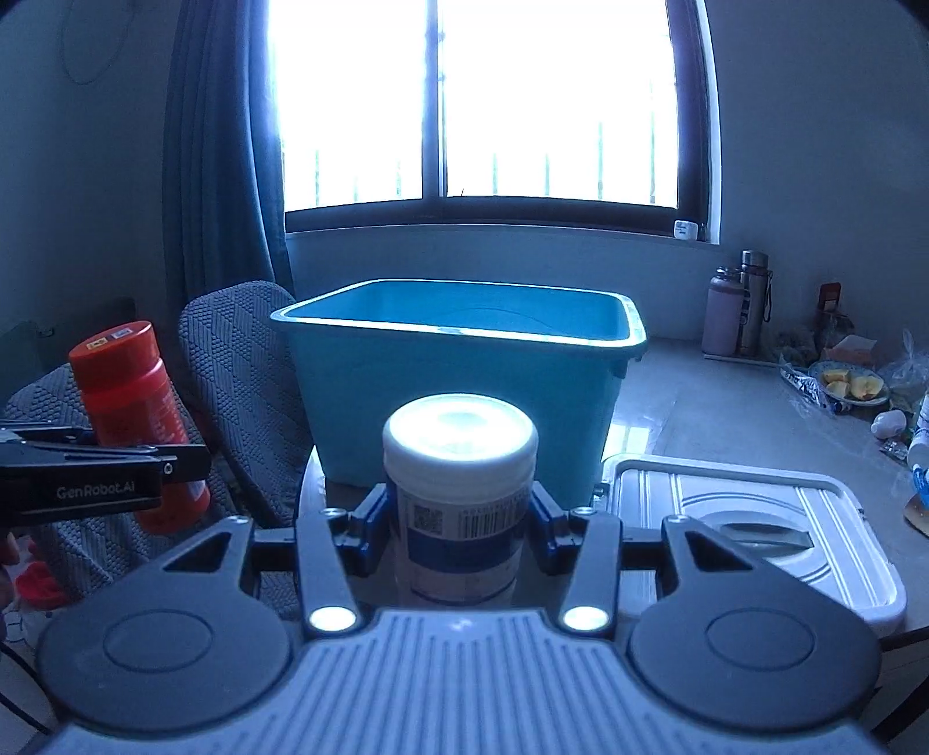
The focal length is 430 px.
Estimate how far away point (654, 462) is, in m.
0.427
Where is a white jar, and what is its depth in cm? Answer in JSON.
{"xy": [460, 494], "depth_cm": 9.5}
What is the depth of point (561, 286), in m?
1.004
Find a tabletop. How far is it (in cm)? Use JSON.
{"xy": [697, 395], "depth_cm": 64.3}
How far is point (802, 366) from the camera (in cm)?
74.8
